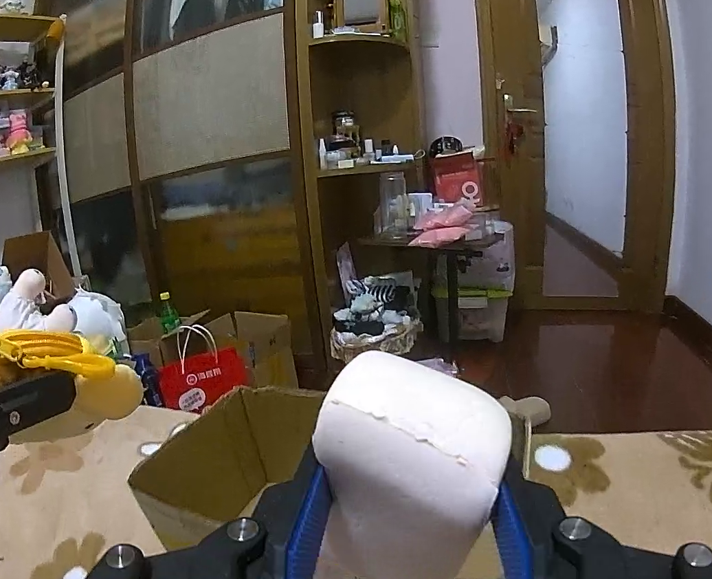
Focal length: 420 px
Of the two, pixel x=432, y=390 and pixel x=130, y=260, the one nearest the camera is pixel x=432, y=390.
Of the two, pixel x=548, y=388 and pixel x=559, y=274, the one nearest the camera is pixel x=548, y=388.
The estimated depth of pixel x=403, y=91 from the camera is 140 cm.
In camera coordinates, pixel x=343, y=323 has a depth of 133 cm.
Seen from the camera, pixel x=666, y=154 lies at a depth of 149 cm.
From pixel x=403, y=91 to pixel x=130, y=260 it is 132 cm.
